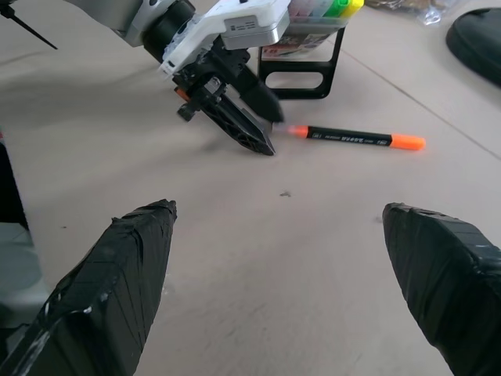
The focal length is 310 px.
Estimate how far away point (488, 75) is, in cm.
34.2
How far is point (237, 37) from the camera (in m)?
0.20
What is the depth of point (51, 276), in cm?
18.5
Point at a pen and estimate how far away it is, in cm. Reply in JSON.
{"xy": [357, 139], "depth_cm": 26.9}
